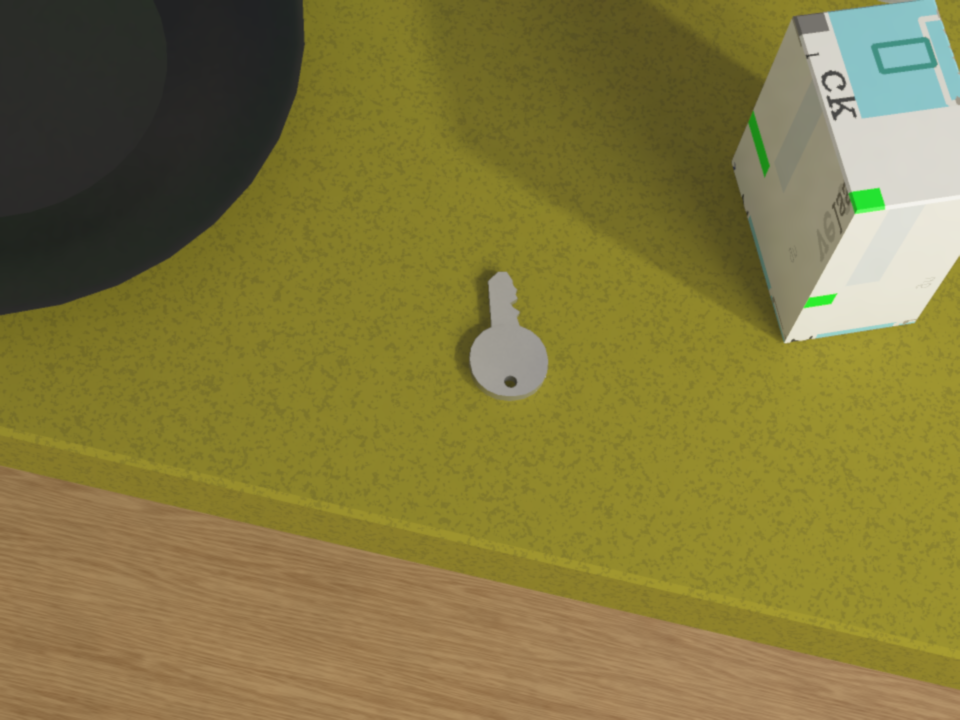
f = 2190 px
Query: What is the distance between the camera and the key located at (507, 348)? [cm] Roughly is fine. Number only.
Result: 66
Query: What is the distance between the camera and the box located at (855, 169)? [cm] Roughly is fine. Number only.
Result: 60
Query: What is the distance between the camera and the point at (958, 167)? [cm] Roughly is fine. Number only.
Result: 61
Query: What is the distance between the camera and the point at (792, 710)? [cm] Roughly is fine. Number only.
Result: 162
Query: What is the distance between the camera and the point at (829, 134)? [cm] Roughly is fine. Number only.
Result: 61
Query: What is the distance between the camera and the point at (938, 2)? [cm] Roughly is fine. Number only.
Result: 73
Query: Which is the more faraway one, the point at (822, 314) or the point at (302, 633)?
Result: point at (302, 633)
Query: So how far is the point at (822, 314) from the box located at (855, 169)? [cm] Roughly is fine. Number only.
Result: 7
